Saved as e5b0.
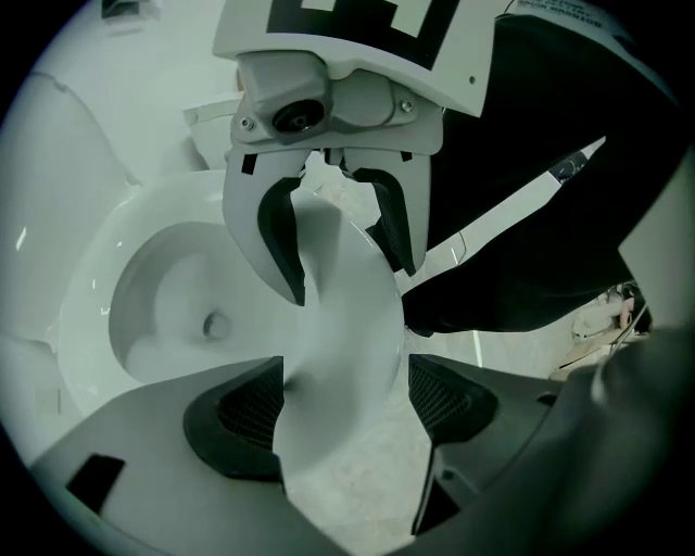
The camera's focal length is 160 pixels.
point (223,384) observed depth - 4 cm.
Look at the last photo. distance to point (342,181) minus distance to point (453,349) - 36 cm.
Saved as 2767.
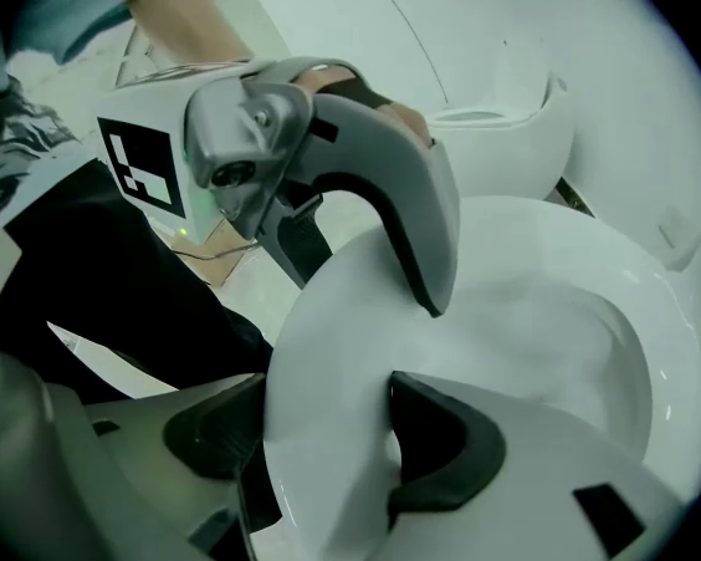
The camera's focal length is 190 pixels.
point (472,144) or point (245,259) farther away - Point (245,259).
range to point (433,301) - 10 cm.
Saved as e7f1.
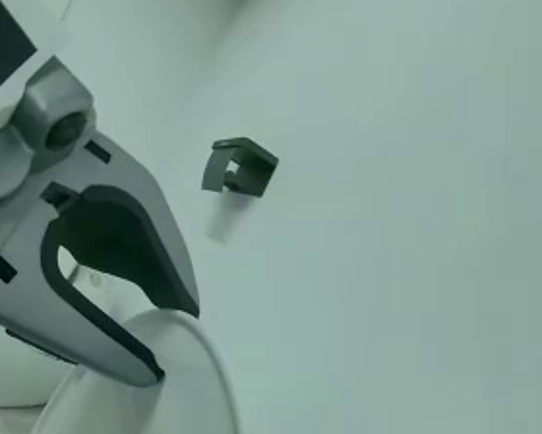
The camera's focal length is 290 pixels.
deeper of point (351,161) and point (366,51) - Point (366,51).
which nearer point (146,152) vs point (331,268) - Point (331,268).
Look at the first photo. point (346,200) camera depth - 82 cm.
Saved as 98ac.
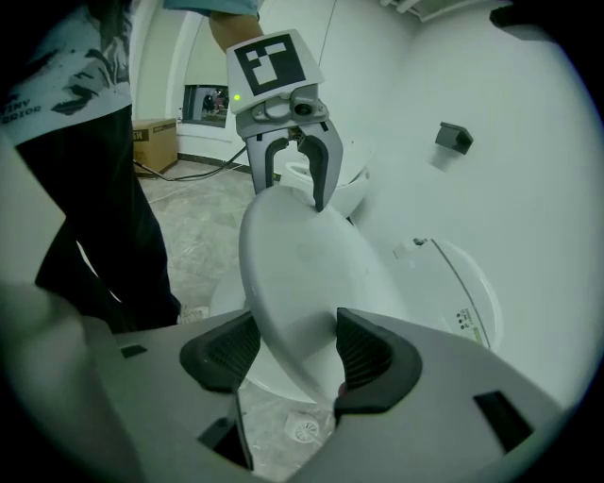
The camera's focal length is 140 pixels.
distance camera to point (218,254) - 75 cm.
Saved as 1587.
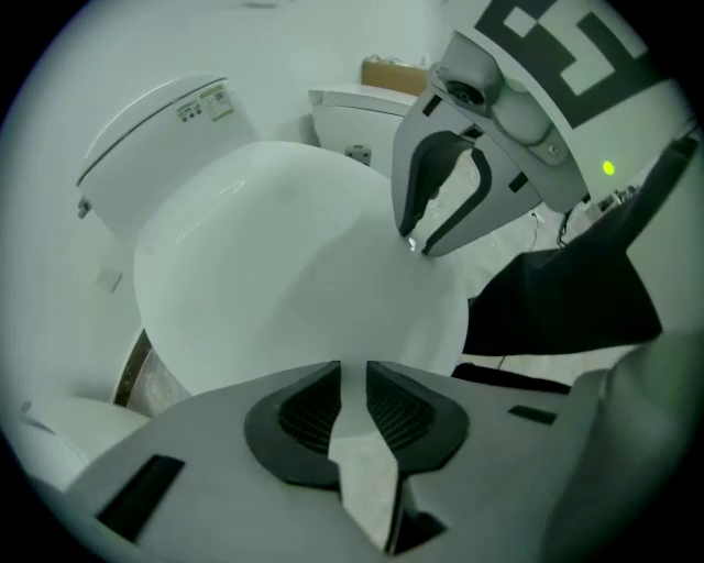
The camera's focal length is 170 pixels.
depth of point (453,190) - 91 cm.
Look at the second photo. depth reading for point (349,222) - 106 cm.
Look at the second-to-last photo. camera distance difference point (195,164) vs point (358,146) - 42 cm.
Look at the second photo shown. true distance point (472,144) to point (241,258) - 161 cm.
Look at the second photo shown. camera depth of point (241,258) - 140 cm.
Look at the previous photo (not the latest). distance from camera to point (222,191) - 113 cm.
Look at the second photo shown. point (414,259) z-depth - 8 cm.
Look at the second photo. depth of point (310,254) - 12 cm.
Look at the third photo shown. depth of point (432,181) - 41 cm.
